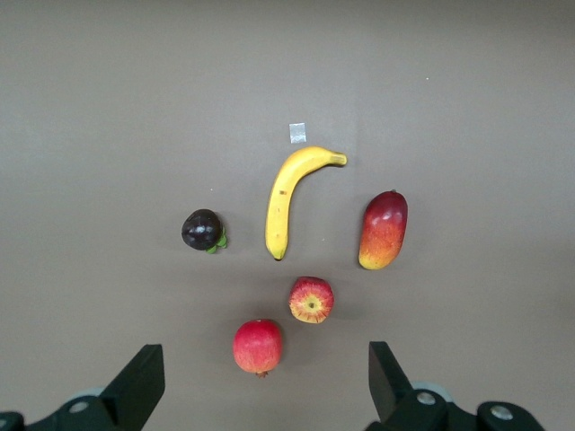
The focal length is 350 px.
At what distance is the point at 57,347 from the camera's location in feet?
1.931

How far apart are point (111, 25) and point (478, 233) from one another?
2.177 ft

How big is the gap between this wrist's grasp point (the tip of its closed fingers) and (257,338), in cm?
36.7

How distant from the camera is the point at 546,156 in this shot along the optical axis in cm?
53.5

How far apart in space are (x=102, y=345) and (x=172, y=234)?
0.745 ft

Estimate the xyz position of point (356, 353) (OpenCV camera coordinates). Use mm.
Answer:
(108, 220, 570)

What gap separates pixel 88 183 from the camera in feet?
1.849

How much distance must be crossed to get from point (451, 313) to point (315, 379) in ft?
0.808

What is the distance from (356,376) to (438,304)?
0.589 feet

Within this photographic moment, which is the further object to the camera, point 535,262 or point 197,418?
point 197,418

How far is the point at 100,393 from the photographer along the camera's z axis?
11.3 centimetres

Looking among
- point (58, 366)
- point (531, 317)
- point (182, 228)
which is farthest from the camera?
point (58, 366)

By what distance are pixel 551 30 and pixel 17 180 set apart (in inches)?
34.29

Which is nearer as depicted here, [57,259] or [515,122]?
[515,122]

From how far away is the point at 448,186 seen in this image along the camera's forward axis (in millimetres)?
544

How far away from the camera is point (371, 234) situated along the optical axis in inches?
19.93

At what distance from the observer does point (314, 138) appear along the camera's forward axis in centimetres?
54.6

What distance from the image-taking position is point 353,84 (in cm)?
53.7

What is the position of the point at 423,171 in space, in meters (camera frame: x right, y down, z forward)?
(0.209, -0.076, 0.544)

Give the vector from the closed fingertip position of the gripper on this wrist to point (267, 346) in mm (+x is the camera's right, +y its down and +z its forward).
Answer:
(-24, 124, 346)

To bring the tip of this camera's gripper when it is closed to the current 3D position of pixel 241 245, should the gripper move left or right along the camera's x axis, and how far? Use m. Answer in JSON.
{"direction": "left", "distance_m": 0.069}

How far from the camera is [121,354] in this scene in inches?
23.04

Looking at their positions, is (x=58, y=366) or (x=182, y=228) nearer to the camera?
(x=182, y=228)

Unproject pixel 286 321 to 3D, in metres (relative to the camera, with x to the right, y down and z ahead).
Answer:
(-0.007, 0.168, 0.570)

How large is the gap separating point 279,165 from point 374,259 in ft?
0.669

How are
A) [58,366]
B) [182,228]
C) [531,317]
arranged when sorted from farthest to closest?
[58,366], [531,317], [182,228]

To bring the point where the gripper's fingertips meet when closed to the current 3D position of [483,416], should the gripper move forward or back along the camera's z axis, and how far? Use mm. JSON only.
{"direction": "back", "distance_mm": 69}
